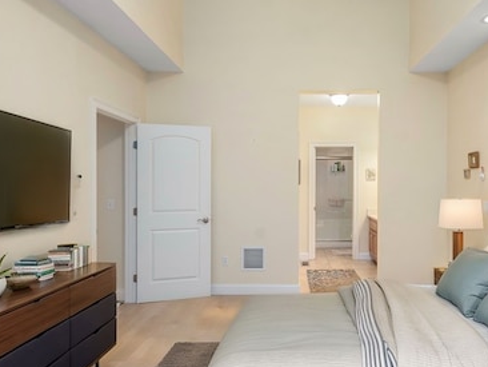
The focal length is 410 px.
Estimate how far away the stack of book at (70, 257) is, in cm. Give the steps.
Opposite edges: (47, 256), (89, 253)
Physical span ≈ 27.3 cm
Span in the image = √((89 - 47)² + (256 - 253)²) = 42 px
Depth = focal length · physical span / span in the image = 410 · 27.3 / 42 = 266.5 cm
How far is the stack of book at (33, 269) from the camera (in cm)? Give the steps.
Opposite edges: (11, 270), (55, 267)
Physical span ≈ 24.7 cm
Span in the image = √((55 - 11)² + (270 - 267)²) = 44 px
Depth = focal length · physical span / span in the image = 410 · 24.7 / 44 = 230.2 cm
